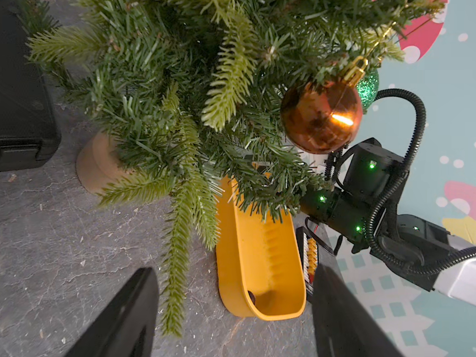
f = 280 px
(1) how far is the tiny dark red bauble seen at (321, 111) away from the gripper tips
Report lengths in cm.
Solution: 10.7 centimeters
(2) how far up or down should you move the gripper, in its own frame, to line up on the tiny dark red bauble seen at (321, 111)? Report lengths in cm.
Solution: Up: 3.7 centimeters
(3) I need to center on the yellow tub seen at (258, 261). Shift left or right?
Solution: Right
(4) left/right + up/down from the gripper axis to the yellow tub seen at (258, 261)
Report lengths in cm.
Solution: Right: 5.4 centimeters; down: 30.9 centimeters
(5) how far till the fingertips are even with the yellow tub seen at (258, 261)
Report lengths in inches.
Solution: 12.1 inches
